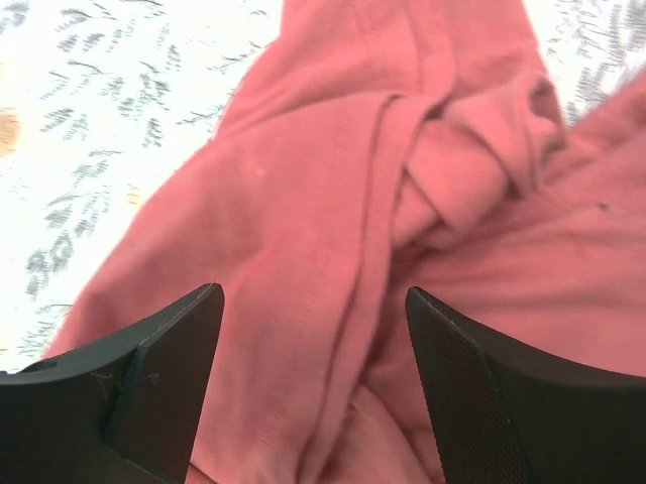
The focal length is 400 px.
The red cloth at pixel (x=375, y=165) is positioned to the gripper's right.
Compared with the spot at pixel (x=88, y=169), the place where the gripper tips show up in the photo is lower.
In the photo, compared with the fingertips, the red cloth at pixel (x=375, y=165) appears higher.
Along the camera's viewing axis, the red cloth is 14.7 cm out.
